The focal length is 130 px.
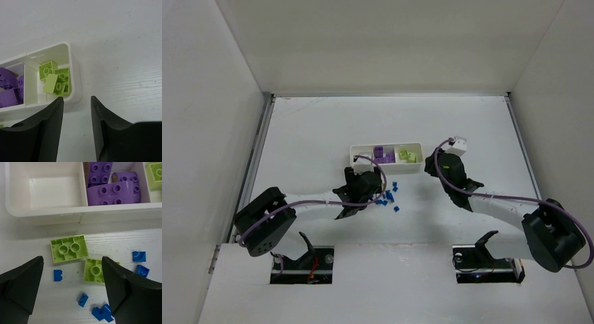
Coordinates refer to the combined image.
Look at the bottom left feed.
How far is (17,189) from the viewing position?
0.514ft

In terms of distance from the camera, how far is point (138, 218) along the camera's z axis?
8.06 inches

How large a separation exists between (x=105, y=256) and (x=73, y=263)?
0.212 feet

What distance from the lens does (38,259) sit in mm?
130

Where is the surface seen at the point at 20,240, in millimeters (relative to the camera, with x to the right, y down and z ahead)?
(-89, -3, 191)

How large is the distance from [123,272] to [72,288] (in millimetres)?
111

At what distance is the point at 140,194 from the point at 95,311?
177mm

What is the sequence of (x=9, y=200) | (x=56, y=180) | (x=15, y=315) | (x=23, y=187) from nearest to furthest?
1. (x=15, y=315)
2. (x=9, y=200)
3. (x=23, y=187)
4. (x=56, y=180)

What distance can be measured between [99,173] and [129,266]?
140 millimetres

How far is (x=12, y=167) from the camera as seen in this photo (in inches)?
5.90

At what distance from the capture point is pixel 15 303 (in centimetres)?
8.2

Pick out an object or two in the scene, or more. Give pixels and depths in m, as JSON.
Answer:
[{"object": "tray", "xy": [99, 216], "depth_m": 0.166}]

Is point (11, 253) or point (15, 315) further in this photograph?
point (11, 253)

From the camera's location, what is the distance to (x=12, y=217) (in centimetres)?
19.6

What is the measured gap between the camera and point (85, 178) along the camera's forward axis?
0.190 meters

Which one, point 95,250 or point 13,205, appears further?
point 95,250

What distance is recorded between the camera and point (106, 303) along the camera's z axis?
0.188 m

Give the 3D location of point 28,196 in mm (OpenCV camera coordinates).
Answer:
(-78, -68, 195)
